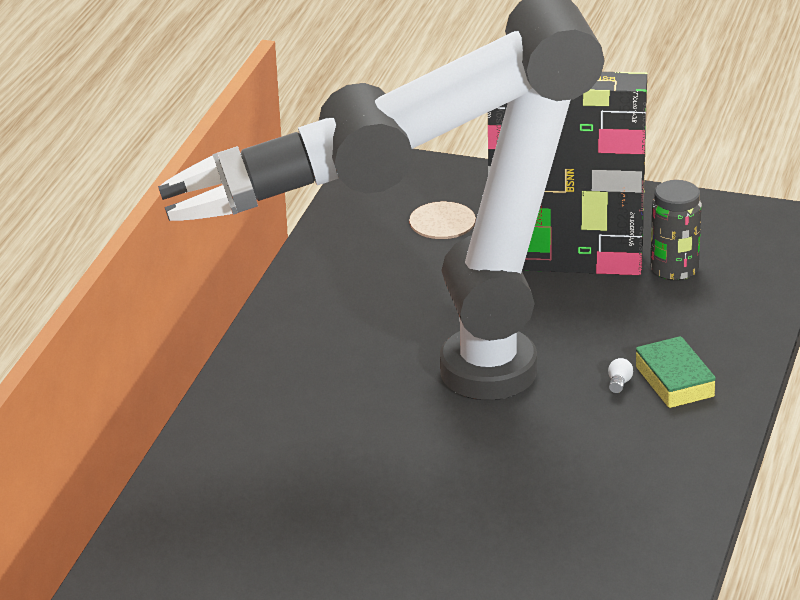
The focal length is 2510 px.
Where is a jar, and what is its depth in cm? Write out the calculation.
Location: (675, 230)
Edge pixels: (673, 280), (678, 180)
Size in the image = sqrt((678 - 673)^2 + (280 - 180)^2) = 100 px
Physical size: about 13.1 cm
Distance from the camera = focal length * physical size / size in the image = 2510 * 13.1 / 100 = 328.8 cm
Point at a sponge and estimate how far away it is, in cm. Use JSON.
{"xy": [675, 372], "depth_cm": 305.4}
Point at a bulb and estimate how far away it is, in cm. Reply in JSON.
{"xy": [619, 374], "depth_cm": 306.5}
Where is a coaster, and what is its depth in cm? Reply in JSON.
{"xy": [442, 220], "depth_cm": 340.7}
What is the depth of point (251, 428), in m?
3.036
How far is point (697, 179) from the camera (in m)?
4.658
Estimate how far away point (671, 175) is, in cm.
467.2
